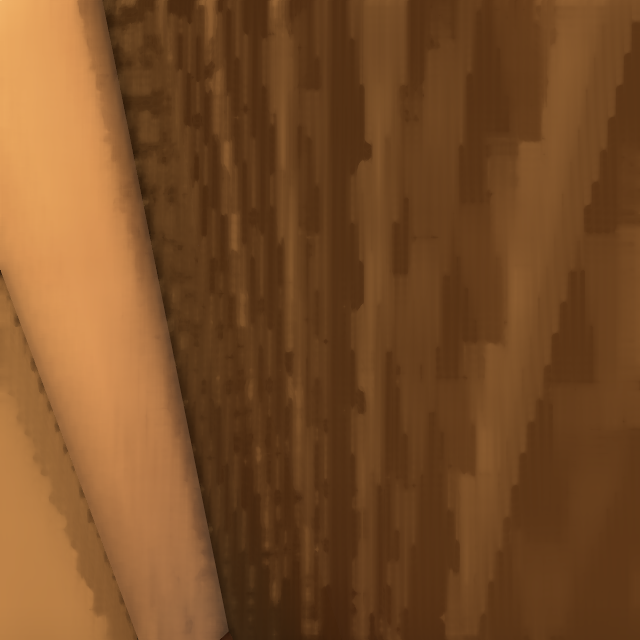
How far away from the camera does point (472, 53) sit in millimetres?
92

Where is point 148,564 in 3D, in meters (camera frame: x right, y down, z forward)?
(-0.231, 0.329, 0.441)

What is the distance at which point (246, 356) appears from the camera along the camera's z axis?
0.810 feet

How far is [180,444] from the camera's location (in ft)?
1.41

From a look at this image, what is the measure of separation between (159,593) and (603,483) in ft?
1.94

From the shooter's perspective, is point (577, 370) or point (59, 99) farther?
point (59, 99)

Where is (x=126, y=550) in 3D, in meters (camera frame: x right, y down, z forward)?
(-0.245, 0.291, 0.413)

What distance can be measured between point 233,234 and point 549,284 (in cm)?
17.8

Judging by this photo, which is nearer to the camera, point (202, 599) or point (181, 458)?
point (181, 458)

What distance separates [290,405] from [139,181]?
270 millimetres

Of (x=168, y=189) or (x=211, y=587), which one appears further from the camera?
(x=211, y=587)

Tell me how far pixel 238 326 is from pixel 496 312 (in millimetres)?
182

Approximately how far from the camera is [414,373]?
0.14 m

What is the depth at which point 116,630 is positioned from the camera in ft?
0.57

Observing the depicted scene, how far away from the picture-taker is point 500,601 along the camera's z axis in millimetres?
133

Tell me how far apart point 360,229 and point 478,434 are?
0.09 m

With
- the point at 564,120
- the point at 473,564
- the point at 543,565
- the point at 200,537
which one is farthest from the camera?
the point at 200,537

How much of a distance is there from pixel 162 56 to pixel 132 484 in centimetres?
43.4

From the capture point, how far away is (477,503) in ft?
0.42

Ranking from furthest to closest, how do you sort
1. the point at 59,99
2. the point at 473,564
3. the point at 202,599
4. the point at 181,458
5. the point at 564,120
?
the point at 202,599 > the point at 181,458 > the point at 59,99 > the point at 473,564 > the point at 564,120

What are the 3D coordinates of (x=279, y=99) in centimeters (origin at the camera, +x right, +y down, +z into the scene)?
(-1.9, -10.2, 15.2)

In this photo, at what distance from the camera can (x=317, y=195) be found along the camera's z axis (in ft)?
0.49

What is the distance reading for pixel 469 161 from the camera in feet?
0.33
